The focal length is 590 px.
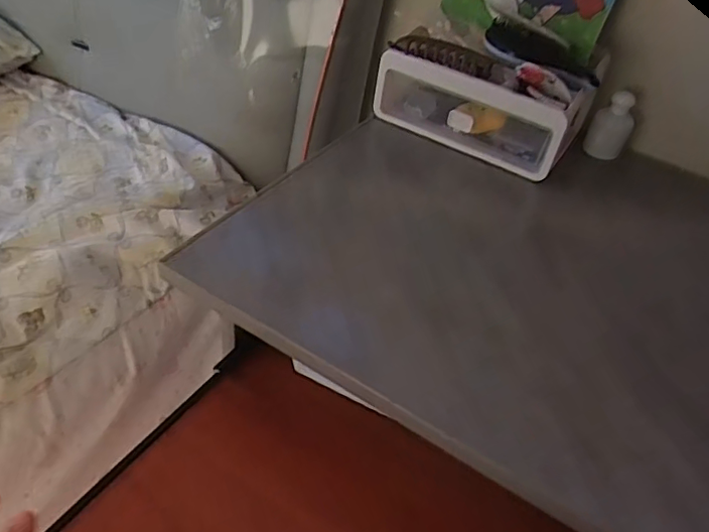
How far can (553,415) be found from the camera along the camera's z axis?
1.497ft

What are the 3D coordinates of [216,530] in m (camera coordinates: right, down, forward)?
(-0.113, 0.215, 0.476)

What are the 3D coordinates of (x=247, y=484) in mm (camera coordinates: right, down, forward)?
(-94, 191, 514)

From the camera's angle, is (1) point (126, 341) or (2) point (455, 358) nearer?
(2) point (455, 358)

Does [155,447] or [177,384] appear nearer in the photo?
[155,447]

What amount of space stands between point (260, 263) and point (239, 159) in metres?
0.531

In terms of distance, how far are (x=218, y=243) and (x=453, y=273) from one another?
227mm

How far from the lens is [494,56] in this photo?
0.696m

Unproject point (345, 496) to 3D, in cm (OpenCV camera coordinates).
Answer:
(-0.7, 19.9, 50.7)

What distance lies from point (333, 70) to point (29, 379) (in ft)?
1.917

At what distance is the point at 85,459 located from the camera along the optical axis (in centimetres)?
77.0

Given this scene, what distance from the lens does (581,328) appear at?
53.7 centimetres

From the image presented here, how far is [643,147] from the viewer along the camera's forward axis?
1097mm

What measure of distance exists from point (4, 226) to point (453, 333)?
69.2 centimetres

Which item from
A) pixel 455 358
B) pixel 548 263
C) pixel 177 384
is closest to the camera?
pixel 455 358

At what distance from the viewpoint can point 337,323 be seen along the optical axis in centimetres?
50.4

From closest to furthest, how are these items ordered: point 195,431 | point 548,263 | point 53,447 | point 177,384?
point 195,431 < point 548,263 < point 53,447 < point 177,384

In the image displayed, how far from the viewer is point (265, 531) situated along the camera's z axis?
480mm

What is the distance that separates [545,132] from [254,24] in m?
0.472

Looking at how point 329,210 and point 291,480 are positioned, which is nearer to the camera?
point 291,480

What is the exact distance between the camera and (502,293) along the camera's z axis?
561mm

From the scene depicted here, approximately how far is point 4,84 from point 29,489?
786 millimetres

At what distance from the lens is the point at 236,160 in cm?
102.9
